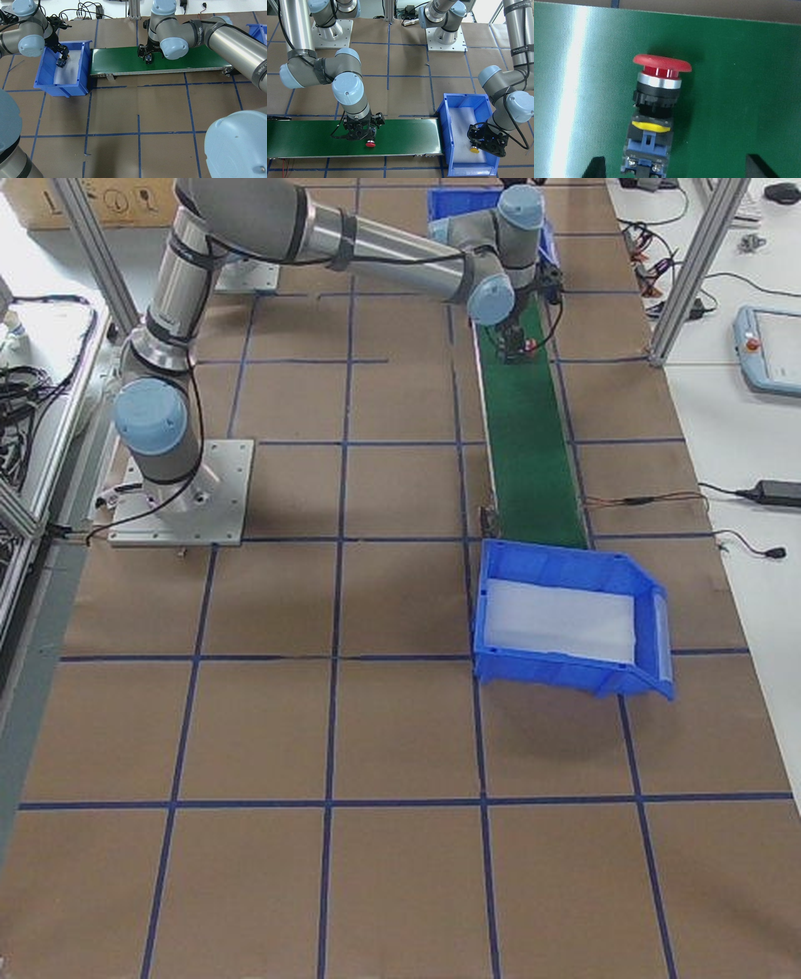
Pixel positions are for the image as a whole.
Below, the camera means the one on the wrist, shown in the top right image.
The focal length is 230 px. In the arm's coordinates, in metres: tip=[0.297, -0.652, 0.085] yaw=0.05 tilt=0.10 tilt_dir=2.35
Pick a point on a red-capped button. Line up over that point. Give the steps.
Red-capped button: at (661, 64)
Spot straight below the gripper: (674, 154)
Gap right in the image ≈ -0.007 m
Gap up in the image ≈ 0.066 m
Image right, in the arm's axes = (cos(yaw), sin(yaw)) = (cos(0.05), sin(0.05)) = (0.999, 0.050)
Image up, in the arm's axes = (-sin(yaw), cos(yaw)) = (-0.050, 0.999)
Move = gap right × image right + gap up × image up = -0.007 × (0.999, 0.050) + 0.066 × (-0.050, 0.999) = (-0.010, 0.066) m
New position = tip + move = (0.297, -0.652) + (-0.010, 0.066) = (0.287, -0.586) m
Distance to move = √((-0.010)² + 0.066²) = 0.067 m
Lined up before moving (within 0.02 m)? 0.067 ≥ 0.02, so no
